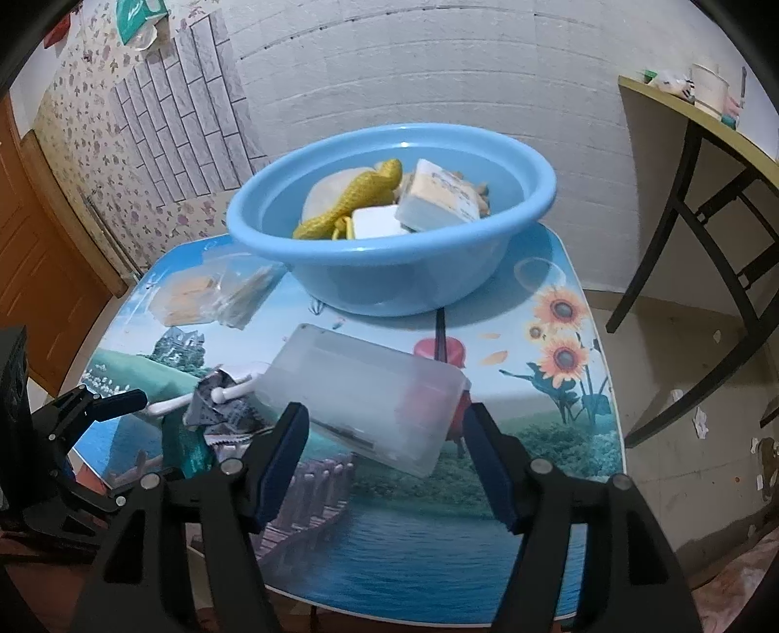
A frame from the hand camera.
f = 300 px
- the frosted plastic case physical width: 0.059 meters.
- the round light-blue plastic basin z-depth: 0.165 meters.
